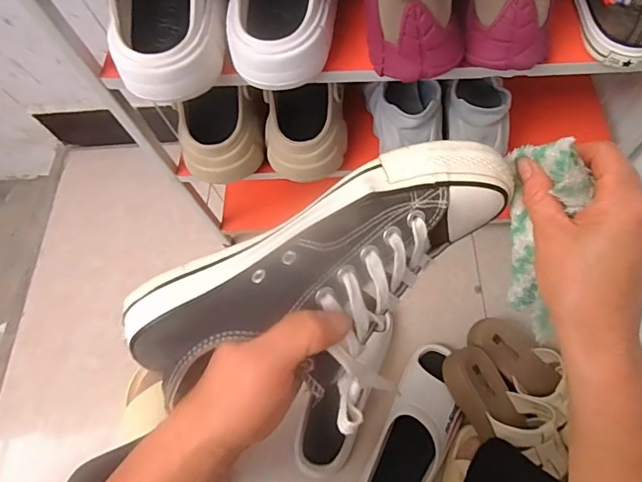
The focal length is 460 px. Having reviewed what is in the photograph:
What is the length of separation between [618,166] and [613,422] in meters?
0.136

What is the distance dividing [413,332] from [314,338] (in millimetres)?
595

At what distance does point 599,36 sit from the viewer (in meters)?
0.404

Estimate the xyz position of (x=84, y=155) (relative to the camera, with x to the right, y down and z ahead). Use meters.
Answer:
(-0.474, -0.180, 1.000)

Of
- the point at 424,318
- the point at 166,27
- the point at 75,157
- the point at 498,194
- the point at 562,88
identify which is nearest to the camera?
the point at 498,194

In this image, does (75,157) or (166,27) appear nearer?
(166,27)

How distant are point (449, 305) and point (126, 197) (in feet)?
2.136

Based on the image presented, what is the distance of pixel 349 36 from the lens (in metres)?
0.449

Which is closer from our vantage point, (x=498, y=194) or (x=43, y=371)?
(x=498, y=194)

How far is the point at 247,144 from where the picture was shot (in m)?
0.574

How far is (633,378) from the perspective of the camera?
23.1 cm

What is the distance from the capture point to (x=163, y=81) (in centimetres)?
41.4

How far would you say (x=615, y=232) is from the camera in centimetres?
23.2

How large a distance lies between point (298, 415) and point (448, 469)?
0.235 m

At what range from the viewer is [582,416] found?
0.248 metres

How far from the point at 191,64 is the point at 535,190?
30.9 cm

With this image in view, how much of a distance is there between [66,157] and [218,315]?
35.29 inches

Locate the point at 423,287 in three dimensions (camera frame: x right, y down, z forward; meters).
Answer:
(0.181, 0.079, 0.797)

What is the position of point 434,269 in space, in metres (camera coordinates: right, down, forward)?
(0.201, 0.047, 0.798)

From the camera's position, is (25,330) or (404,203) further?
(25,330)

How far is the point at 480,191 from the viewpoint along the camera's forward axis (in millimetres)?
268

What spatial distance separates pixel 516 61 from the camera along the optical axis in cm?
39.3

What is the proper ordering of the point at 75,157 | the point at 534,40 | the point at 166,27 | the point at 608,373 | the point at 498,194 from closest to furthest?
the point at 608,373 < the point at 498,194 < the point at 534,40 < the point at 166,27 < the point at 75,157
